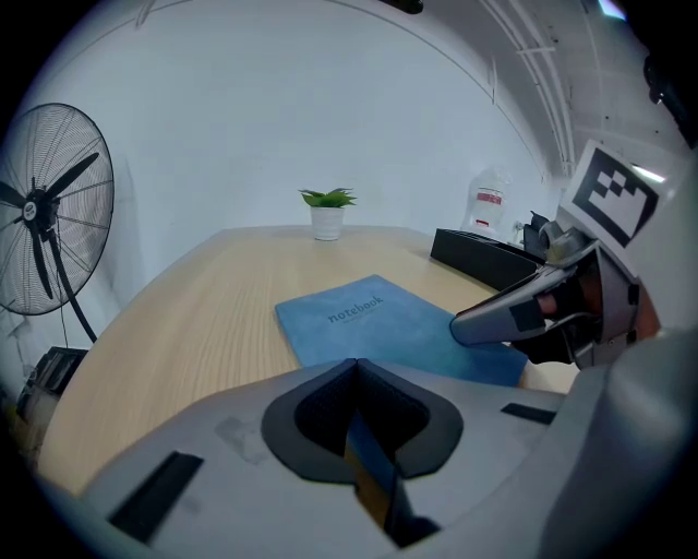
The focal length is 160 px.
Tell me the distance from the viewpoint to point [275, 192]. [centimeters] Its depth is about 61.9 centimeters.
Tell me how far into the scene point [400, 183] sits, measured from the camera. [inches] That's 32.5 inches.
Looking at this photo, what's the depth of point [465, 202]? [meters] The depth is 1.086 meters.
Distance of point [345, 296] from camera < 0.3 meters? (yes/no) yes
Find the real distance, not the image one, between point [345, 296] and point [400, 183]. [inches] Roughly 34.8 inches.
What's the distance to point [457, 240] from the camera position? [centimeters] Roughly 34.1 centimeters from the viewpoint.
